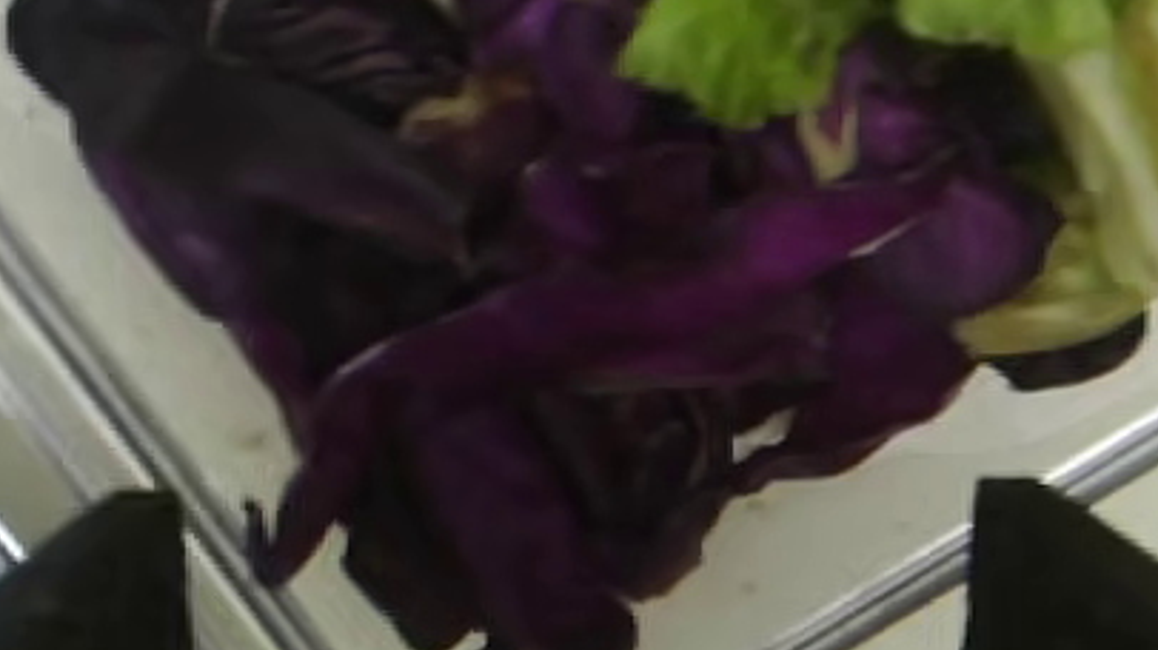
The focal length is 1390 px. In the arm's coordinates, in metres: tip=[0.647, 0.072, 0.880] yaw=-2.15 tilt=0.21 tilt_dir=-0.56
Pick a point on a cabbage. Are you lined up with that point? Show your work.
Cabbage: at (534, 297)
Where the gripper would land: (573, 407)
Offset right in the picture ≈ -0.005 m
Offset up in the picture ≈ 0.016 m
Picture right, in the arm's axes = (cos(yaw), sin(yaw)) = (cos(-2.15), sin(-2.15)) = (-0.547, -0.837)
Picture up, in the arm's axes = (-sin(yaw), cos(yaw)) = (0.837, -0.547)
Move = offset right × picture right + offset up × picture up = -0.005 × (-0.547, -0.837) + 0.016 × (0.837, -0.547) = (0.016, -0.005) m
Goal = tip + move = (0.647, 0.072) + (0.016, -0.005) = (0.663, 0.067) m
Distance to move = √(0.016² + (-0.005)²) = 0.017 m
Lined up (within 0.02 m)? 0.017 < 0.02, so yes
